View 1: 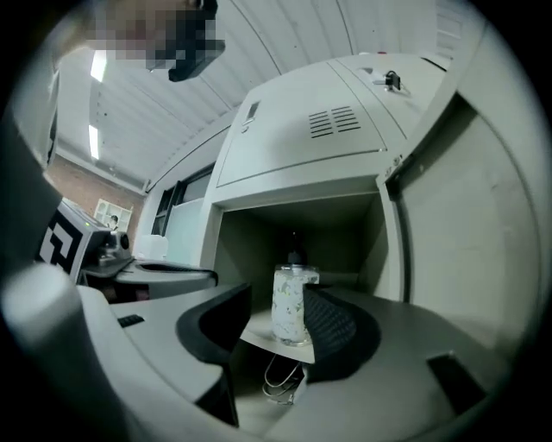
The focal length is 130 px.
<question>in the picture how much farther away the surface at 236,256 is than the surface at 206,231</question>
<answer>9.2 cm</answer>
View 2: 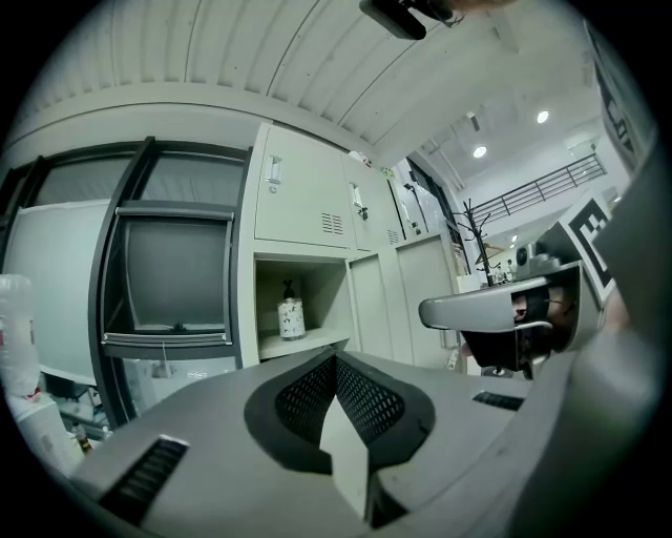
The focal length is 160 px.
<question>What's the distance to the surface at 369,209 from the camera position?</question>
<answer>55.4 cm</answer>
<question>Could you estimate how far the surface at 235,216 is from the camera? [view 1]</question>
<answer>29.7 cm</answer>
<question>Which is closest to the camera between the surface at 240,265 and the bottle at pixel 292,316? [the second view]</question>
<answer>the surface at 240,265</answer>
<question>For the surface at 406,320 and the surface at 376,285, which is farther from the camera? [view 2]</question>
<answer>the surface at 376,285</answer>
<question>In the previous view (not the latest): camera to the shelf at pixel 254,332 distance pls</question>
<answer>17.9 cm</answer>
